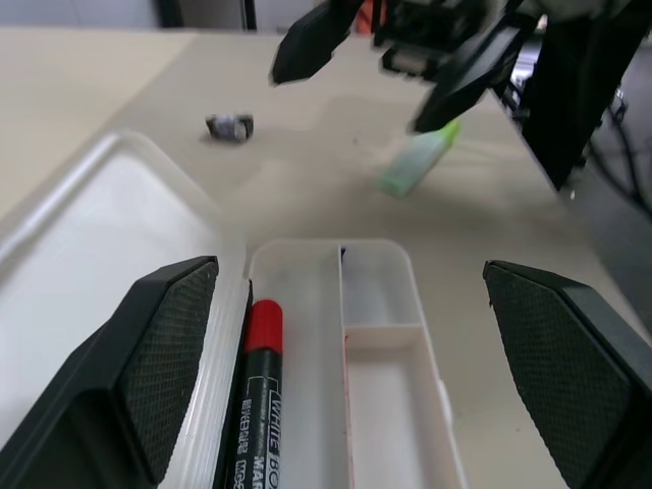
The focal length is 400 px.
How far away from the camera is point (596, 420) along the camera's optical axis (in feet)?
0.204

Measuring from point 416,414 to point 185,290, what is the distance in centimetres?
11.5

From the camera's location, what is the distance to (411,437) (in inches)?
5.93

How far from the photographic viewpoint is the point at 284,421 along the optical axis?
0.158 meters

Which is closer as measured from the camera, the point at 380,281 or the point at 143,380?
the point at 143,380

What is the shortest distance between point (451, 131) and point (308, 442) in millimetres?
282

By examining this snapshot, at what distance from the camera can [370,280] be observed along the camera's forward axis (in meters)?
0.212

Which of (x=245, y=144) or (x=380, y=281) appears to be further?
(x=245, y=144)

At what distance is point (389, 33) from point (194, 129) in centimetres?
19.3

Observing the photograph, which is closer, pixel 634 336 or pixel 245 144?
pixel 634 336

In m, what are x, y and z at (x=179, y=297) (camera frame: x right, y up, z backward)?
(-0.028, -0.010, -0.077)

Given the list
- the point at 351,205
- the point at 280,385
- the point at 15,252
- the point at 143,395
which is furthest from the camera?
the point at 351,205

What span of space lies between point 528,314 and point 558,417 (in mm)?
20

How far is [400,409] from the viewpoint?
0.159 metres

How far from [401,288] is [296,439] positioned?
9.1 cm

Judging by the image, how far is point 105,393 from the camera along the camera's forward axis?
2.17 inches

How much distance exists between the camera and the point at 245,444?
14.2 cm

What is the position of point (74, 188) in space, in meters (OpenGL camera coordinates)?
(-0.091, 0.021, -0.143)

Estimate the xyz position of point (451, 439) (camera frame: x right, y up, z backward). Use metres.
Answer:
(0.045, -0.070, -0.144)

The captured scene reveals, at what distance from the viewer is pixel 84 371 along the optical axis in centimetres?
5.7

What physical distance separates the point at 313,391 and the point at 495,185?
0.667ft

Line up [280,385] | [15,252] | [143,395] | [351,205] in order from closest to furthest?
[143,395]
[15,252]
[280,385]
[351,205]

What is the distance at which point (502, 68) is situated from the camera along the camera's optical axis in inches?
7.58
